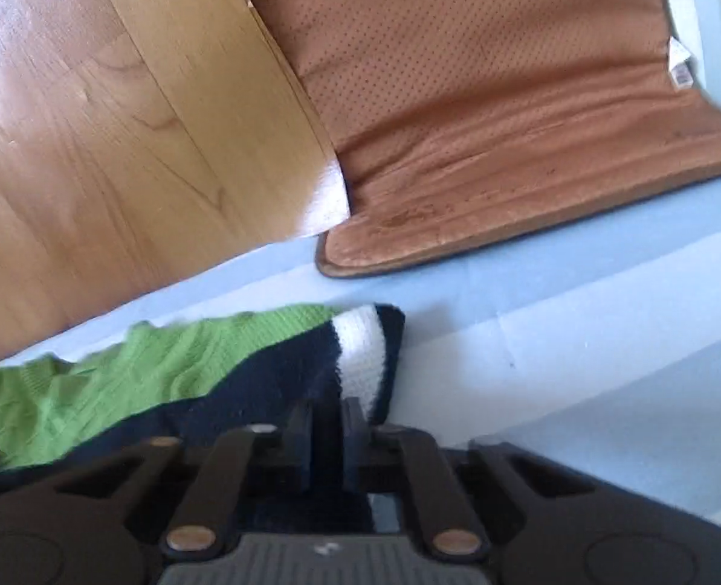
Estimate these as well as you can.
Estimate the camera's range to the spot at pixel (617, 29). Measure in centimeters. 31.0 cm.
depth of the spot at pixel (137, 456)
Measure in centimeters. 7.6 cm.
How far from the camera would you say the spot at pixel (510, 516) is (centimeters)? 6.5 cm.
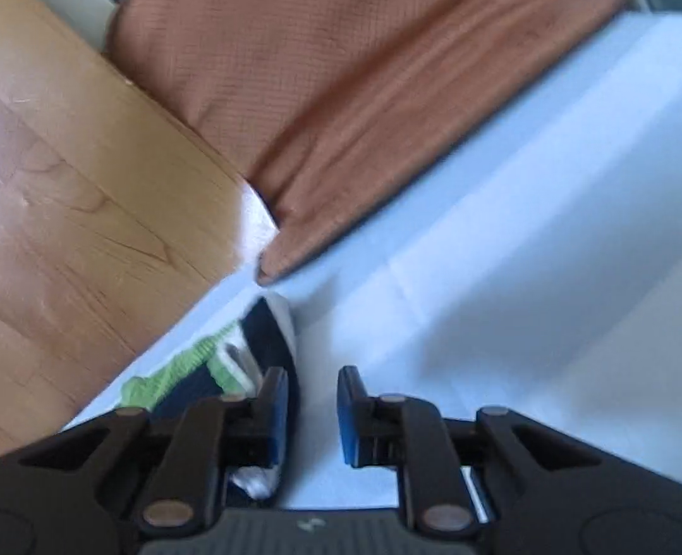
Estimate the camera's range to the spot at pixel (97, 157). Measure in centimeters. 36.5 cm.
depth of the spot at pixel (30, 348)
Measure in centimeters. 44.0 cm.
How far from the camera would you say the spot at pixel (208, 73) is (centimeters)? 35.7 cm.
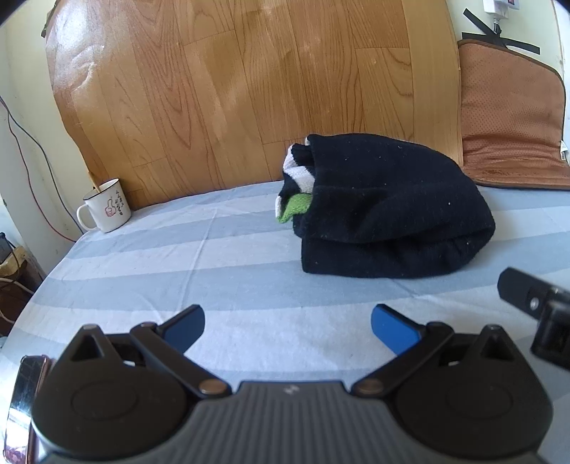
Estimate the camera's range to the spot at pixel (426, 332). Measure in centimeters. 8.9 cm.
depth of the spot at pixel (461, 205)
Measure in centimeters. 17.3 cm.
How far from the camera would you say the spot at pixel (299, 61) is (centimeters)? 32.8 cm.
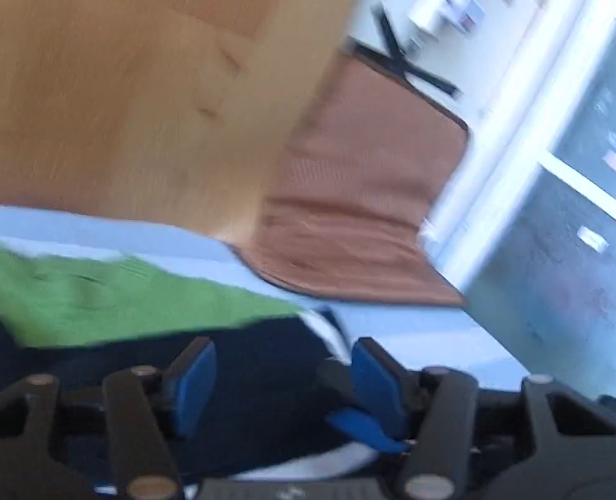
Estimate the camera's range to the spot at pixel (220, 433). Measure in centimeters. 25.0 cm.
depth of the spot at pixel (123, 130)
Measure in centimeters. 39.1 cm.
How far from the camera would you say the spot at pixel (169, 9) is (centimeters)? 34.3 cm.
